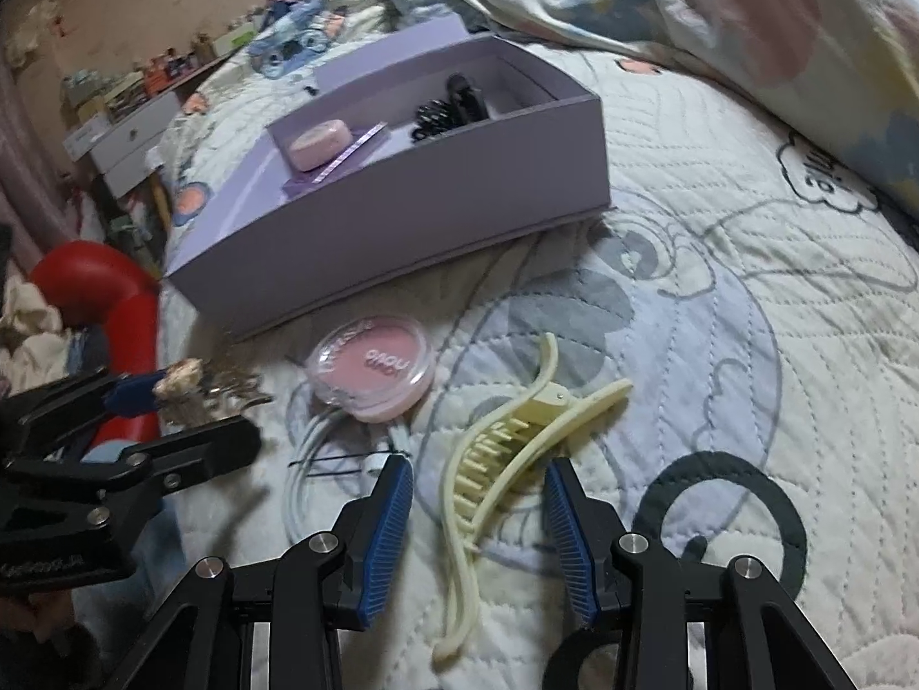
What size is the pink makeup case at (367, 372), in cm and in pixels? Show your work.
True size ≈ 5.0 cm
Endpoints: (318, 397), (429, 343)
Size in the image = √((429 - 318)² + (397 - 343)²) = 123 px
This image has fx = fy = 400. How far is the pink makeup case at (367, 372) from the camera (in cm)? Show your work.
Depth = focal length × true size / size in the image = 400 × 5.0 / 123 = 16.3 cm
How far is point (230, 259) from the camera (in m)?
0.155
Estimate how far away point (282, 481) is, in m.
0.141
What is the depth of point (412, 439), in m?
0.145
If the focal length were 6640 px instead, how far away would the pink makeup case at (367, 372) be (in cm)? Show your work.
Depth = focal length × true size / size in the image = 6640 × 5.0 / 123 = 269.9 cm
